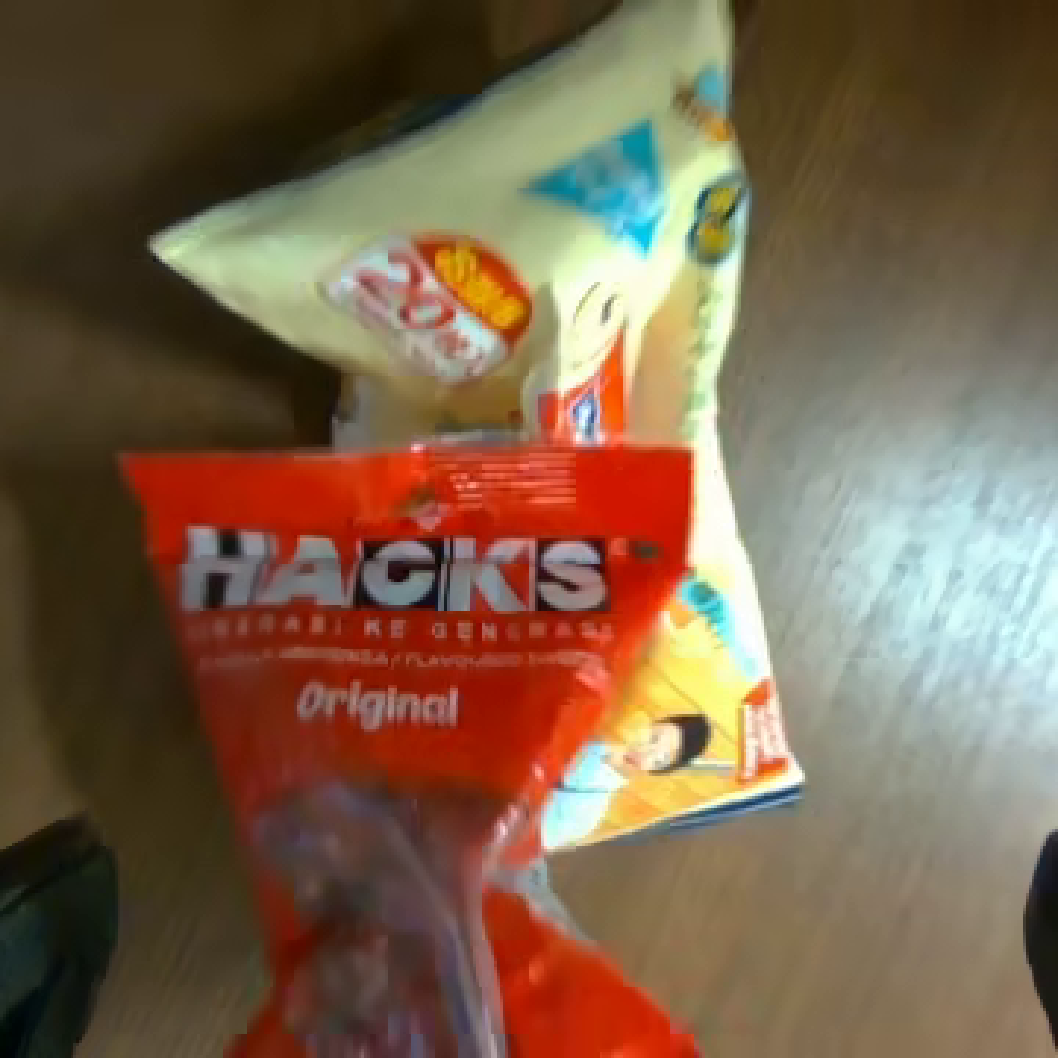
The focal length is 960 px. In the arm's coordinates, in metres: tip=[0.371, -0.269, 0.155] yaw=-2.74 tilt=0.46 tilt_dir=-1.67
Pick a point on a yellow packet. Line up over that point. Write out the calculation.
Yellow packet: at (515, 239)
Where the gripper would land: (459, 698)
Gap right in the image: about 0.010 m
Gap up in the image: about 0.088 m
Image right, in the arm's axes = (cos(yaw), sin(yaw)) = (cos(-2.74), sin(-2.74)) = (-0.920, -0.391)
Image up, in the arm's axes = (-sin(yaw), cos(yaw)) = (0.391, -0.920)
Move = gap right * image right + gap up * image up = 0.010 * (-0.920, -0.391) + 0.088 * (0.391, -0.920) = (0.025, -0.085) m
New position = tip + move = (0.371, -0.269) + (0.025, -0.085) = (0.396, -0.354) m
Length of the move = sqrt(0.025^2 + (-0.085)^2) = 0.089 m
Lined up before moving (within 0.02 m)? 0.089 >= 0.02, so no
